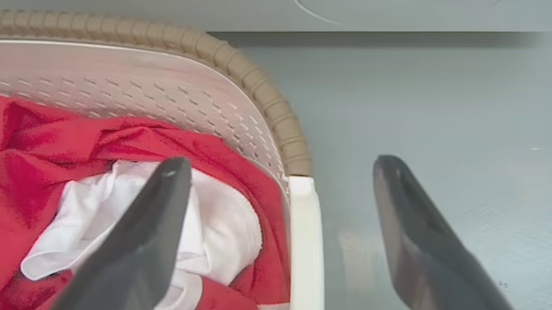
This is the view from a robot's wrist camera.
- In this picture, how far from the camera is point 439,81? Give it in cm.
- 31 centimeters
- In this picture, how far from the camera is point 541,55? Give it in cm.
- 29 centimeters
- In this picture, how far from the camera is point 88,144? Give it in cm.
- 26 centimeters
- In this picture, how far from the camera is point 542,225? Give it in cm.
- 27 centimeters
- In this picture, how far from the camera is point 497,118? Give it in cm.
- 29 centimeters
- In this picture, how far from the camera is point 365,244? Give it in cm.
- 30 centimeters
